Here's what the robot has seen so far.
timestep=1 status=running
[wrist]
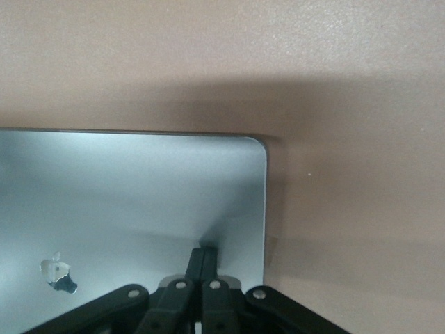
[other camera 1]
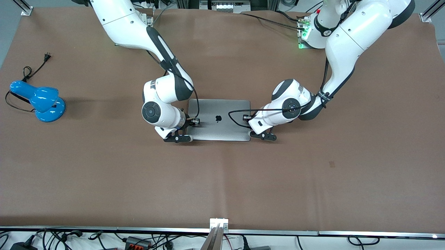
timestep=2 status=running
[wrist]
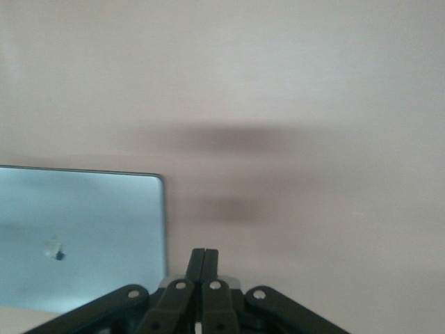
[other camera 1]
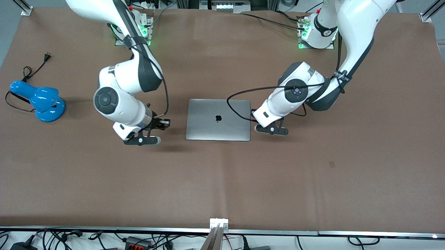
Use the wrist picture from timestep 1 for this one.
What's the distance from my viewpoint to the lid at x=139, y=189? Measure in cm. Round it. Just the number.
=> 16
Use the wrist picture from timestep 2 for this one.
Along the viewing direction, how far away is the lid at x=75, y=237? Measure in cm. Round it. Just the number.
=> 35
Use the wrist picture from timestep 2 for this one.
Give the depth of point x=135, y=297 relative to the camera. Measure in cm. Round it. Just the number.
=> 11
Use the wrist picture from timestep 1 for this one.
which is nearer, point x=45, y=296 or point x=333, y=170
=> point x=333, y=170
